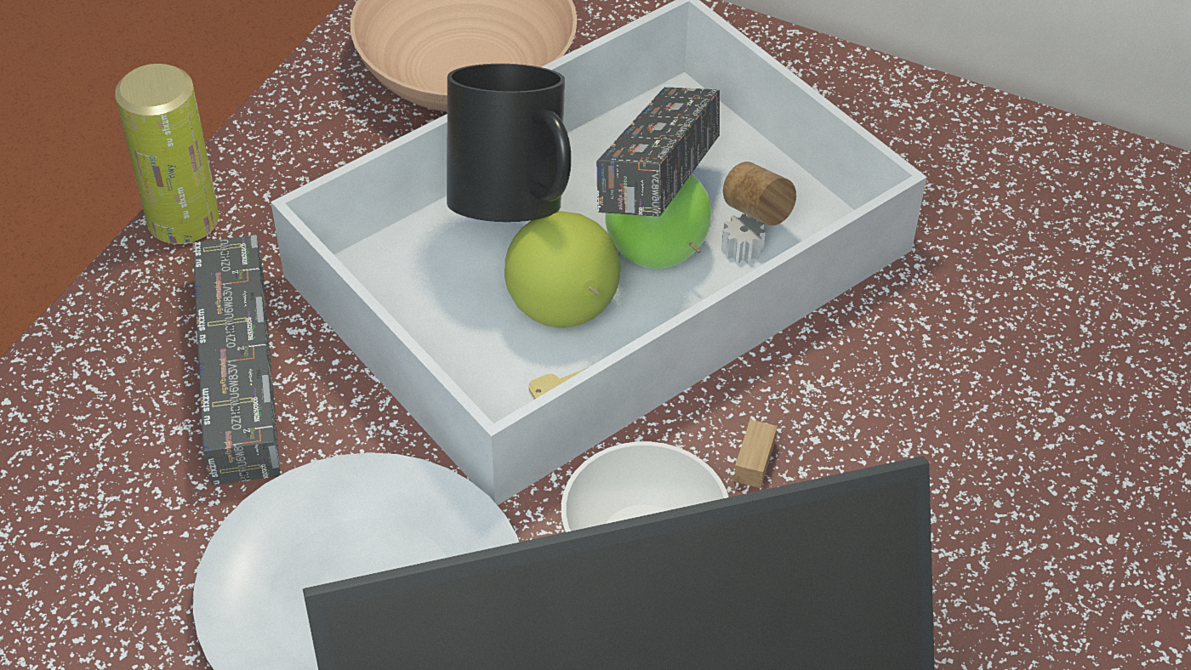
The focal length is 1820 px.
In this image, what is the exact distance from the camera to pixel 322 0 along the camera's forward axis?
2831mm

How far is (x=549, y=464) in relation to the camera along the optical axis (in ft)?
3.94

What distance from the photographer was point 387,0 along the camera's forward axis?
1474 millimetres

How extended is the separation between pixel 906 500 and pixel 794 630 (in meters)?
0.09

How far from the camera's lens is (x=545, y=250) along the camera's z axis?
4.045 ft

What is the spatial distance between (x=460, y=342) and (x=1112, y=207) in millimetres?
506

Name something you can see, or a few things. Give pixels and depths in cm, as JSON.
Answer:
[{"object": "can", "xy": [168, 152], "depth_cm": 126.9}, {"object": "box", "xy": [234, 361], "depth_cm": 121.8}]

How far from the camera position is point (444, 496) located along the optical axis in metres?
1.18

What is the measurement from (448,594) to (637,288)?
0.43 meters

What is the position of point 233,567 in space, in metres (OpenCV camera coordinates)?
(-0.227, 0.146, 1.142)

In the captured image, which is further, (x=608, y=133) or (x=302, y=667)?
(x=608, y=133)

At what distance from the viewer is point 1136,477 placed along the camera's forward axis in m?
1.21

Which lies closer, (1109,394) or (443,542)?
(443,542)

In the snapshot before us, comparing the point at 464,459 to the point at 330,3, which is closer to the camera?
the point at 464,459

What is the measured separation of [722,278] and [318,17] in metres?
1.63

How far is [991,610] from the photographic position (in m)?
1.14

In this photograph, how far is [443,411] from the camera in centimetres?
118.3

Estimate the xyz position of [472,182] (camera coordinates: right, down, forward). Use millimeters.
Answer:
(-83, -103, 1232)
